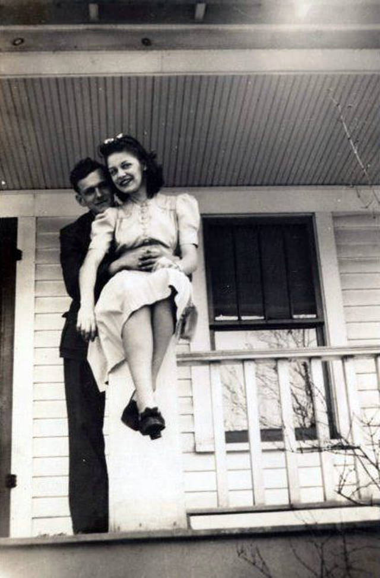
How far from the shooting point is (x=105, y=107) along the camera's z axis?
186 inches

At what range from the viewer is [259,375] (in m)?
5.38

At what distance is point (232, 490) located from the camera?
193 inches

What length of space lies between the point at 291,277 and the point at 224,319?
648 millimetres

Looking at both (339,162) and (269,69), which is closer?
(269,69)

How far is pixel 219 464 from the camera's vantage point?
353 cm

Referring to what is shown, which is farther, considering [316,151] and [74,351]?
[316,151]

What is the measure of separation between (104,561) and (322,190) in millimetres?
3697

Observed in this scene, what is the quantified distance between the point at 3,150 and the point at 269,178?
2.05 m

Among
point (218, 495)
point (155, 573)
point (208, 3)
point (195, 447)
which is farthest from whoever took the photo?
point (195, 447)

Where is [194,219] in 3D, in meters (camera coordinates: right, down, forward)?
(0.02, -0.36, 3.62)

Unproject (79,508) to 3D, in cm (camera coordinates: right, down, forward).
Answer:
(-57, 114, 365)

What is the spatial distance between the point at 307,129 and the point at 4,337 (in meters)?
2.67

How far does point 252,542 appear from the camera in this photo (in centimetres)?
298

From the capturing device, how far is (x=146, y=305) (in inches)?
127

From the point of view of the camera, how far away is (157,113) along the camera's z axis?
4.81 meters

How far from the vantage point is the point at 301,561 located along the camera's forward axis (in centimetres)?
297

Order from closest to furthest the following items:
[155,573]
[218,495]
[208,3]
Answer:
[155,573]
[218,495]
[208,3]

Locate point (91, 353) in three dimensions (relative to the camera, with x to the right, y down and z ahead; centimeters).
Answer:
(-48, 31, 343)

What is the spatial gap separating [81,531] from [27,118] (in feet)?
8.92

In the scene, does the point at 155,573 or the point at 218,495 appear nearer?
the point at 155,573

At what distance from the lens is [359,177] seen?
222 inches

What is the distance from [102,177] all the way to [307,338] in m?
2.27
